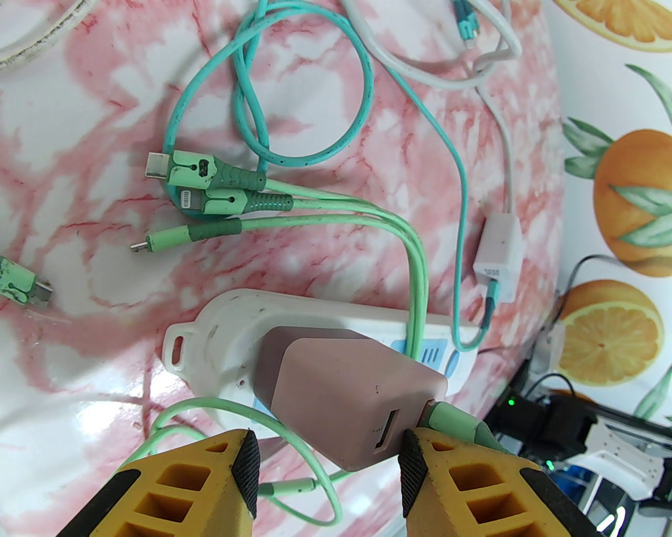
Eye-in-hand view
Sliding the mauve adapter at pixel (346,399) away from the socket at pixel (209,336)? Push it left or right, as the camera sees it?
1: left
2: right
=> 2
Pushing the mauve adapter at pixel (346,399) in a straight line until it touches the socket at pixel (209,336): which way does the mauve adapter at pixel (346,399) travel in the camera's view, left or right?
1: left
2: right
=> 1
